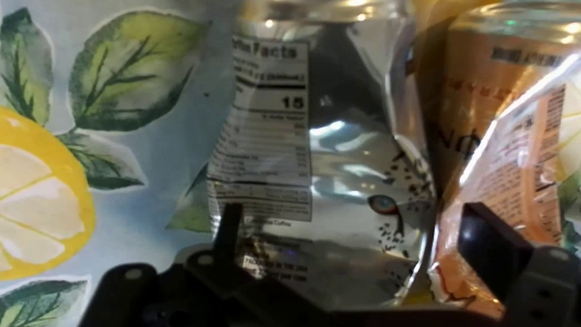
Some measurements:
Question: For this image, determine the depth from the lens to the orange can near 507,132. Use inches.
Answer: 6.3 in

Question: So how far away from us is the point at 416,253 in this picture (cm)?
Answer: 16.2 cm

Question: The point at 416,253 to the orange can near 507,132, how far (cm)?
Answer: 5.9 cm

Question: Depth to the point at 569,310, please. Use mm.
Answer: 88 mm

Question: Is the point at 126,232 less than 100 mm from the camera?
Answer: nope

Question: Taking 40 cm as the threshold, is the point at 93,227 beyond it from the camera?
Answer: nope

